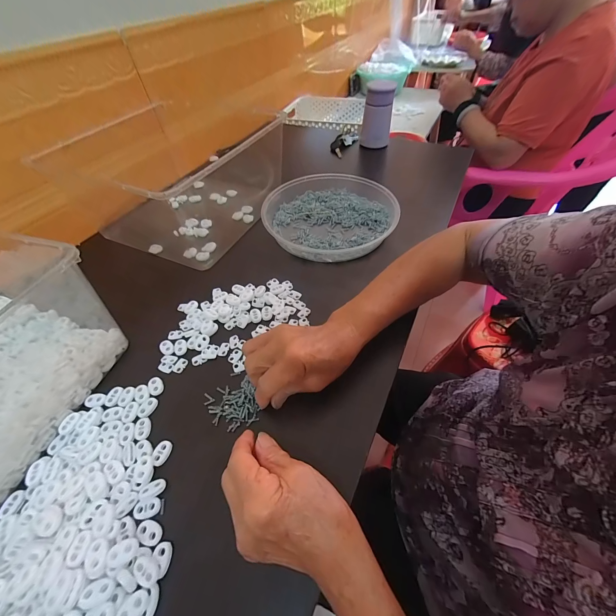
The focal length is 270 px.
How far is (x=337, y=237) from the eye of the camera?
0.48 metres

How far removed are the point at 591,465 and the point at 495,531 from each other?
100 mm

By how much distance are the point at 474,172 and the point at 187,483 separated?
1057 millimetres

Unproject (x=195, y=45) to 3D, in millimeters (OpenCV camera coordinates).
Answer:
(-245, -573, 593)

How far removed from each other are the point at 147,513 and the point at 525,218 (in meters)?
0.46

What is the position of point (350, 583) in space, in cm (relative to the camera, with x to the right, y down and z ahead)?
(2.8, 18.0, 17.7)

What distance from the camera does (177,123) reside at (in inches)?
23.70

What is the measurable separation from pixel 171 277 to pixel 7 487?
0.29 meters

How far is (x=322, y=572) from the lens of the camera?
182 mm

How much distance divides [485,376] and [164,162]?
77.8 centimetres

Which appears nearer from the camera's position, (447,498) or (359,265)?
(447,498)

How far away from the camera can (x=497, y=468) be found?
252 mm

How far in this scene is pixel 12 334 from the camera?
35.8 centimetres

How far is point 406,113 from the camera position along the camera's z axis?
1.15 m

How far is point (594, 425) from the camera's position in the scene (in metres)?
0.19

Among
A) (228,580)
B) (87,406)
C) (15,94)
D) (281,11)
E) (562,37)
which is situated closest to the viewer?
(228,580)

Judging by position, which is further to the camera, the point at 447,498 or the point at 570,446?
the point at 447,498

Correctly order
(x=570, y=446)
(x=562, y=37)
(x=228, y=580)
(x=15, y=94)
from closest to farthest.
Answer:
(x=570, y=446), (x=228, y=580), (x=15, y=94), (x=562, y=37)

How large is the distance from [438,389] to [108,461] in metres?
0.48

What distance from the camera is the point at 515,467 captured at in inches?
9.61

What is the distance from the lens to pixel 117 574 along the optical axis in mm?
211

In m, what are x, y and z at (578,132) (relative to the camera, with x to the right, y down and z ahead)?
(0.815, -0.531, 0.820)

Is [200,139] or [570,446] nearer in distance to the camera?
[570,446]
